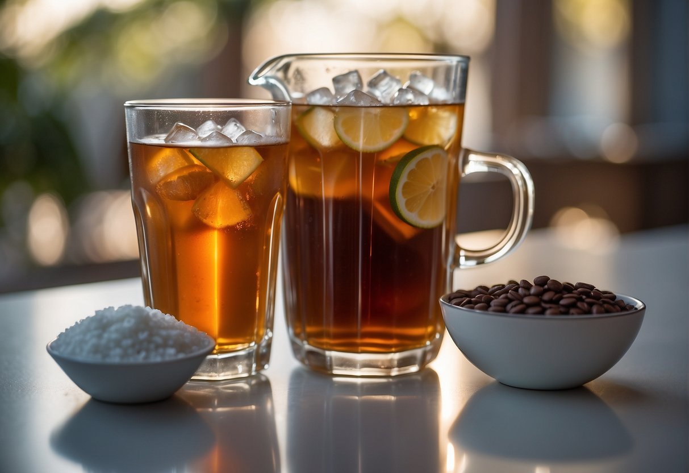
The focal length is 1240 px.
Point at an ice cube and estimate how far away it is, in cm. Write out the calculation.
Pixel: (359, 99)
Endpoints: (338, 100), (381, 103)
Span in pixels = sqrt((381 - 338)^2 + (103 - 100)^2) = 43 px
Real span ≈ 2.7 cm
Distance from the camera = focal length * real span / span in pixels = 1240 * 2.7 / 43 = 77.9 cm
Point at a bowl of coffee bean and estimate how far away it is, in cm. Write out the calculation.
Pixel: (542, 331)
Endpoints: (446, 326), (637, 332)
Span in pixels = sqrt((637 - 446)^2 + (332 - 326)^2) = 191 px
Real span ≈ 11.6 cm
Distance from the camera = focal length * real span / span in pixels = 1240 * 11.6 / 191 = 75.3 cm
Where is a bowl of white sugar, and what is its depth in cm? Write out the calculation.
Pixel: (131, 353)
Endpoints: (49, 353), (212, 349)
Span in pixels = sqrt((212 - 49)^2 + (353 - 349)^2) = 163 px
Real span ≈ 9.4 cm
Distance from the camera = focal length * real span / span in pixels = 1240 * 9.4 / 163 = 71.5 cm
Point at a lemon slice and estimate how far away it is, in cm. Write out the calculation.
Pixel: (420, 187)
Endpoints: (416, 226), (425, 146)
Span in pixels = sqrt((425 - 416)^2 + (226 - 146)^2) = 81 px
Real span ≈ 5.1 cm
Distance from the camera = focal length * real span / span in pixels = 1240 * 5.1 / 81 = 78.1 cm
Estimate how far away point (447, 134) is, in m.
0.807
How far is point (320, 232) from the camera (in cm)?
80.4
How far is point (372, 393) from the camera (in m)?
0.764
